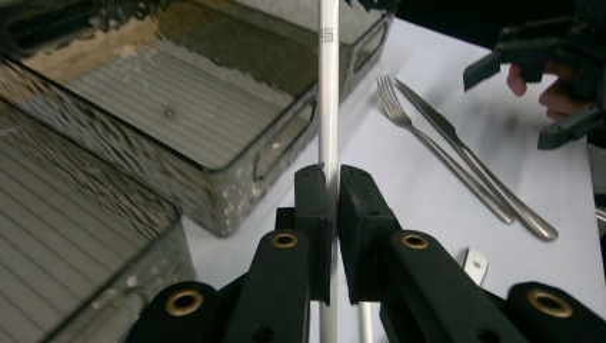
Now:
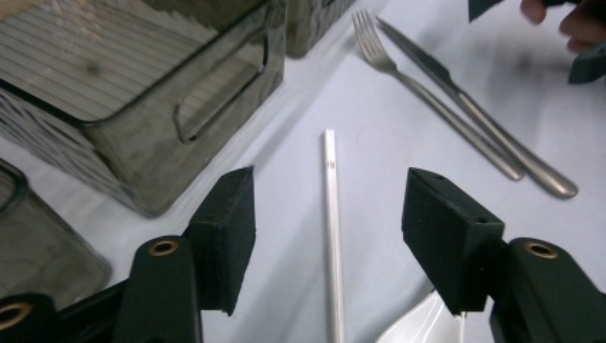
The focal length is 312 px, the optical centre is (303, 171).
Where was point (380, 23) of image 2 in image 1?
[398, 83]
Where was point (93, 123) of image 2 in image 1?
[215, 170]
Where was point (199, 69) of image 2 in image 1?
[275, 130]
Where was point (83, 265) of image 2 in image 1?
[186, 269]
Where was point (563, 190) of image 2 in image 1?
[546, 234]
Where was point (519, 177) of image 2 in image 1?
[511, 221]
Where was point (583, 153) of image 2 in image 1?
[564, 203]
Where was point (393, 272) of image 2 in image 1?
hidden
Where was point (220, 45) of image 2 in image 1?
[292, 109]
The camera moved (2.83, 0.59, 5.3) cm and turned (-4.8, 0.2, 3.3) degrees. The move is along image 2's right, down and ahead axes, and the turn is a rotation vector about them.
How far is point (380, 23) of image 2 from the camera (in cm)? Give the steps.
Match in image 1: (398, 83)
Lens distortion: small
With the camera's turn undone = (398, 83) rotated by (4.8, -0.2, -3.3) degrees = (393, 49)
Parallax in y = 49 - 23 = 26 px
Pixels from centre = 49 - 171 = -122 px
Depth = (focal length * move down - pixels from centre * move ahead) / parallax = (312 * 0.59 - (-122) * 5.3) / 26 = (184.08 - (-646.6)) / 26 = 830.68 / 26 = 31.9 cm
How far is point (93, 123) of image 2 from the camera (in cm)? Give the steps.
Match in image 1: (215, 170)
Lens distortion: small
With the camera's turn undone = (215, 170) rotated by (4.8, -0.2, -3.3) degrees = (213, 149)
Parallax in x = 213 - 93 = 120 px
Pixels from centre = 213 - 303 = -90 px
Depth = (focal length * move right - pixels from centre * move ahead) / parallax = (312 * 2.83 - (-90) * 5.3) / 120 = (882.96 - (-477)) / 120 = 1359.96 / 120 = 11.3 cm
